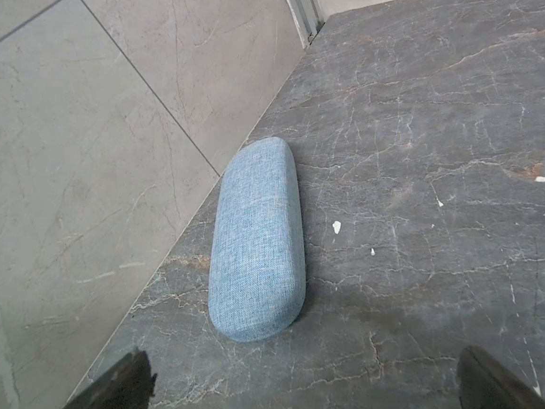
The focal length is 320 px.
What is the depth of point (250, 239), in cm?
20.4
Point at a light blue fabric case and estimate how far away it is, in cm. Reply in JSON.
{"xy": [256, 240], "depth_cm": 20.2}
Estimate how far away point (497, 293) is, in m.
0.163
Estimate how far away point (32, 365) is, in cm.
26.6
